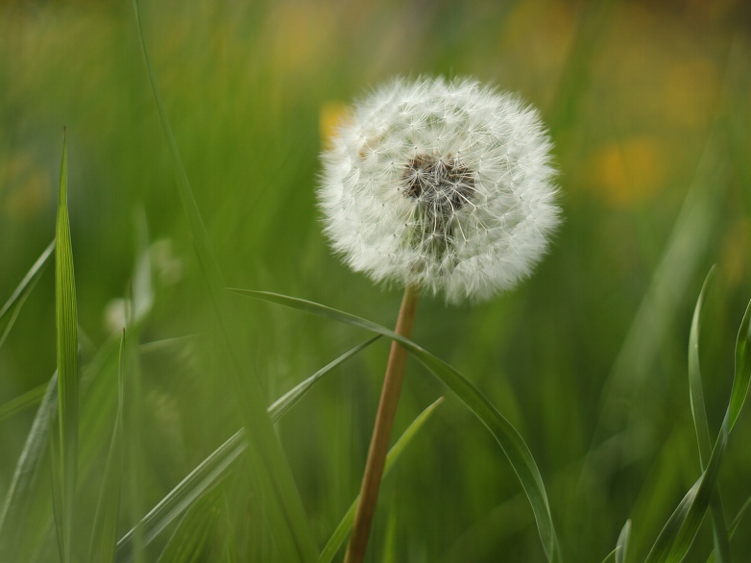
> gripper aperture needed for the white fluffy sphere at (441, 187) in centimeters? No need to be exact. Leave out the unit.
5
